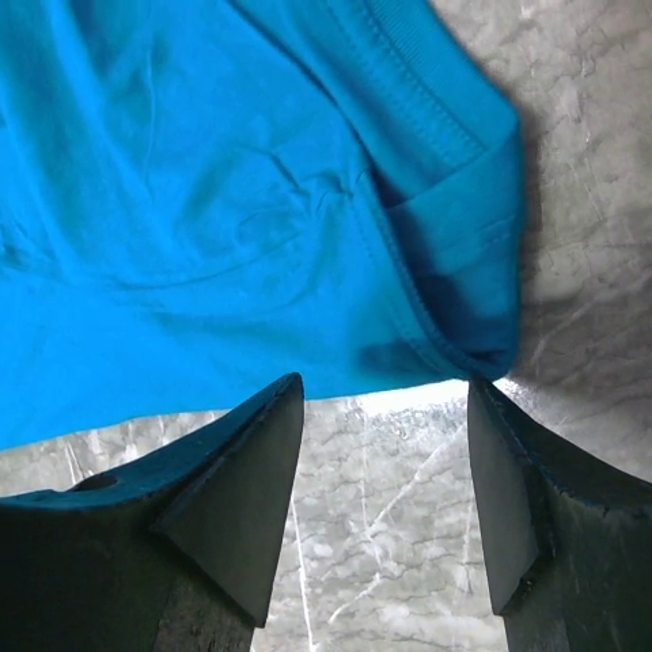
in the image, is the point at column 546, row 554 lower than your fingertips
Yes
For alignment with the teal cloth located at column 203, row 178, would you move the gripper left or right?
Left
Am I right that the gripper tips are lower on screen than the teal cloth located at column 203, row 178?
Yes
